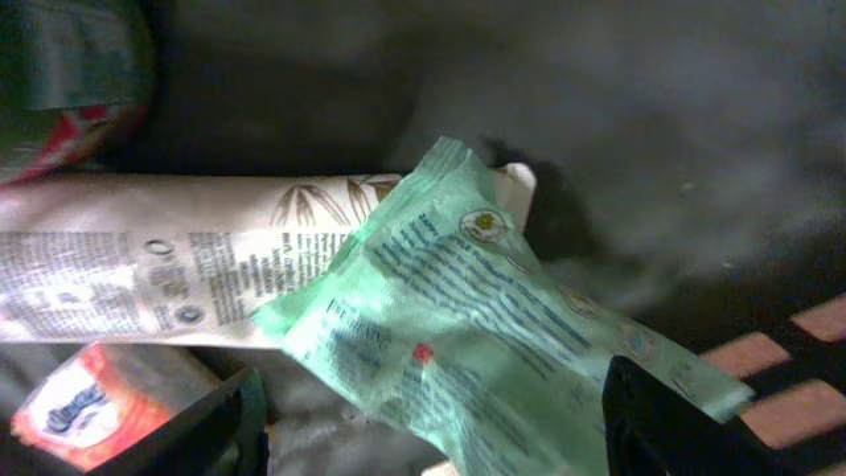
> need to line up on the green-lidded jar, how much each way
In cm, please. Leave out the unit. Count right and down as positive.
(-7.8, -7.0)
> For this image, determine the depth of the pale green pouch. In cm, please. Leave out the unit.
11.1
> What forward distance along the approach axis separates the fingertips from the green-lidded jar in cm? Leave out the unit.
3.5
